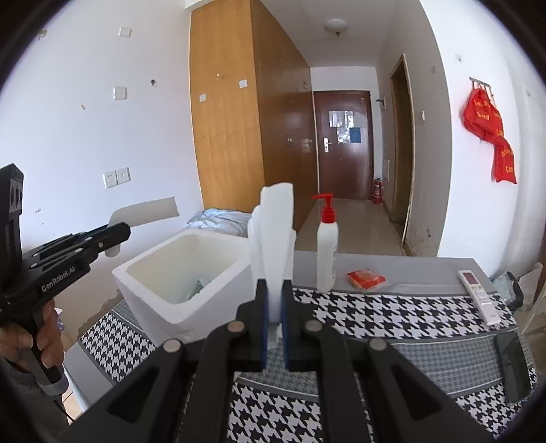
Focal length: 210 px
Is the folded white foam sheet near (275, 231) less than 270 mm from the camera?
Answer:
Yep
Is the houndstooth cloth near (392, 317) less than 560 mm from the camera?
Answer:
Yep
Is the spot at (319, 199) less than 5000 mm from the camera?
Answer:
Yep
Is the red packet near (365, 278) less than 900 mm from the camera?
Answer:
Yep
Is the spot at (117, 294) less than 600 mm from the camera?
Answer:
Nope
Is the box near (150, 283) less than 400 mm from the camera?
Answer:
Yep
